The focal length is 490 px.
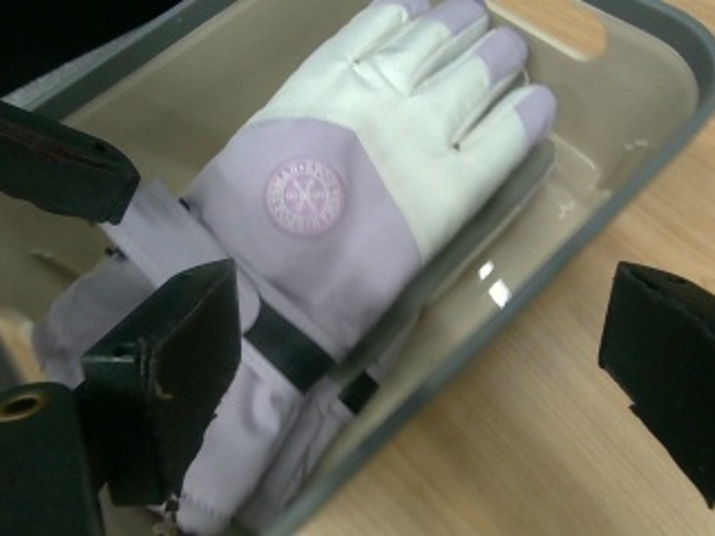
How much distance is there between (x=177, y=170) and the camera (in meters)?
0.263

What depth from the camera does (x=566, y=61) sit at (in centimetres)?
22.8

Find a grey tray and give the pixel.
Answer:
(671,123)

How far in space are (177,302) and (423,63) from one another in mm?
170

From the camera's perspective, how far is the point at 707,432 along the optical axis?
69 mm

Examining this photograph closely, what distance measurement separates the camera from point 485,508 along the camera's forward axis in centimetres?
19.7

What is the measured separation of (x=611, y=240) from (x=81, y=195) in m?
0.226

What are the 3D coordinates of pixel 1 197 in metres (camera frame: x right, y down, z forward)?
(-0.150, -0.030, 0.208)

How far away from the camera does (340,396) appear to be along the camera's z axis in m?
0.191

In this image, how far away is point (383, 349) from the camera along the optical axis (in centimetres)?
20.1

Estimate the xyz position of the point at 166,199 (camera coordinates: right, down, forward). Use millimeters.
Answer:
(-69, -25, 179)

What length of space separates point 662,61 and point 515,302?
0.412ft

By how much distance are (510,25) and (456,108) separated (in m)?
0.071

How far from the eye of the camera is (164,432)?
0.223ft

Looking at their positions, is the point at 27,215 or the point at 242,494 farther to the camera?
the point at 27,215

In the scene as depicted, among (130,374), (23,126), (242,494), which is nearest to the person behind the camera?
(130,374)

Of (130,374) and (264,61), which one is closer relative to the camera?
(130,374)

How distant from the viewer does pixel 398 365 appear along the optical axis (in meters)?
0.223
